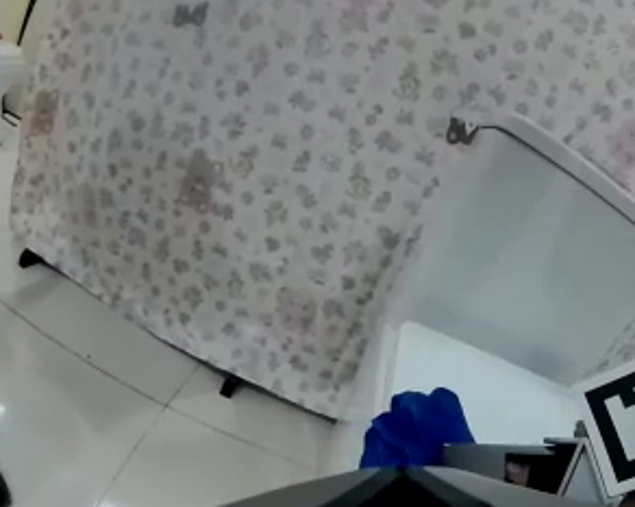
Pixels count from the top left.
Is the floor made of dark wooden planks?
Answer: No, the floor is made of shiny, pale tiles.
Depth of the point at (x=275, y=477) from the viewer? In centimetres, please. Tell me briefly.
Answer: That's 56.5 centimetres.
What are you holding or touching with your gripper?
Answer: A crumpled blue cloth-like item is right at my gripper's tip, though I can't tell whether it is firmly held.
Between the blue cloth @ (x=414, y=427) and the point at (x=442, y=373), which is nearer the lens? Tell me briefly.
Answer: The closer one is the blue cloth @ (x=414, y=427).
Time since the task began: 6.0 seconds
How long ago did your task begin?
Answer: The task began 6.0 seconds ago.
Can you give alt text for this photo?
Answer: A robot gripper beside a crumpled blue item and a pale plastic bin, near a patterned sheet above a tiled floor.
